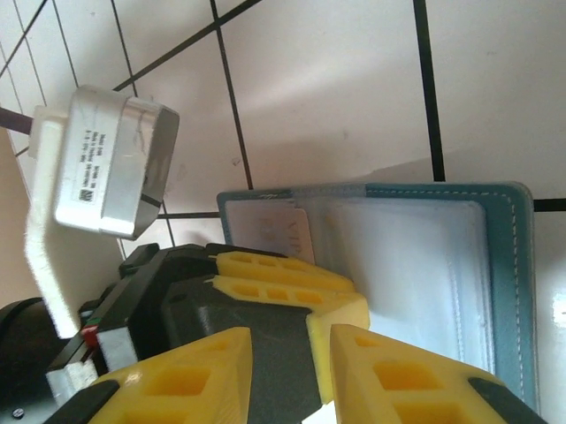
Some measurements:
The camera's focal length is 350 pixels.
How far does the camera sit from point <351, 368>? 2.6 in
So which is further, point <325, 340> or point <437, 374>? point <325, 340>
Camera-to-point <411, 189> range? 5.0 in
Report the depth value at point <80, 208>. 4.2 in
